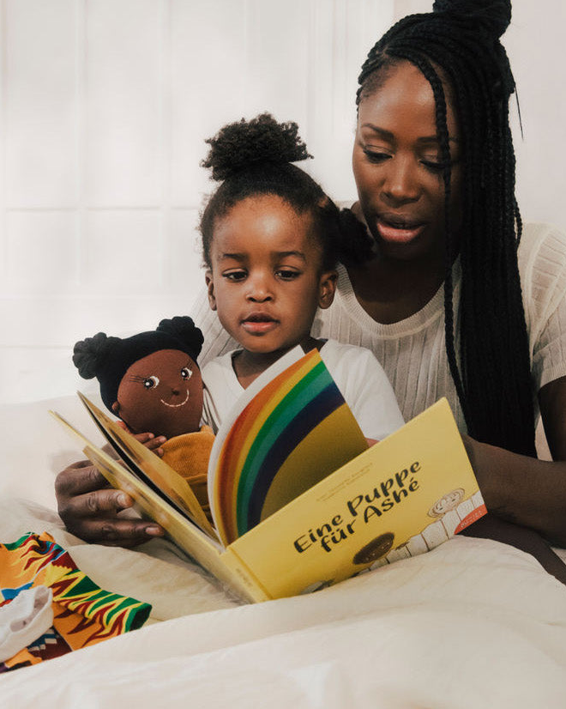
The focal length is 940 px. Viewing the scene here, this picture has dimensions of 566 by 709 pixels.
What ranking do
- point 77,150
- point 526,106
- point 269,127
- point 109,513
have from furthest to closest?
point 77,150 → point 526,106 → point 269,127 → point 109,513

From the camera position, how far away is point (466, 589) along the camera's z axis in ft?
2.28

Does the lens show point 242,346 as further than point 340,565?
Yes

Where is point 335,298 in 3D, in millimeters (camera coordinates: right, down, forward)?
(65, -69, 1150)

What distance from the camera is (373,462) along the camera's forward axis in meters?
0.64

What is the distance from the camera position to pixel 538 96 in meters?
1.71

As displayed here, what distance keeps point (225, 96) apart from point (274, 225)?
3.30ft

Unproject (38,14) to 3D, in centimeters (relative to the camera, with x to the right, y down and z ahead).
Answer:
(-54, -75, 203)

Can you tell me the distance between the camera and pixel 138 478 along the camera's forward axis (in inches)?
31.4

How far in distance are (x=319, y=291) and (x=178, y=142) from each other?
100 cm

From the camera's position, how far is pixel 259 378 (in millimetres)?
658

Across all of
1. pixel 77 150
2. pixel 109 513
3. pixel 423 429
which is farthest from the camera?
pixel 77 150

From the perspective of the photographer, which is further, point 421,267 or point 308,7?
point 308,7

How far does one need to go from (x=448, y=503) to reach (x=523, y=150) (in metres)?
1.16

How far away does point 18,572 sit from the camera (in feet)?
2.58

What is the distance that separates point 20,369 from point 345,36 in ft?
3.31

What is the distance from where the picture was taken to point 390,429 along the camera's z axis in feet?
3.20

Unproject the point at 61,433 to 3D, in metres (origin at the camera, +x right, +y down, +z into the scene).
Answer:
(-0.29, 0.10, 1.24)

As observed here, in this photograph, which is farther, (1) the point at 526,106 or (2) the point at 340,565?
(1) the point at 526,106

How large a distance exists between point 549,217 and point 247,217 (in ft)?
2.90

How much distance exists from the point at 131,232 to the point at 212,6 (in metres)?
0.51

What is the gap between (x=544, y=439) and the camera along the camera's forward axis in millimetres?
1294

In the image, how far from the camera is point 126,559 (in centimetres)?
86
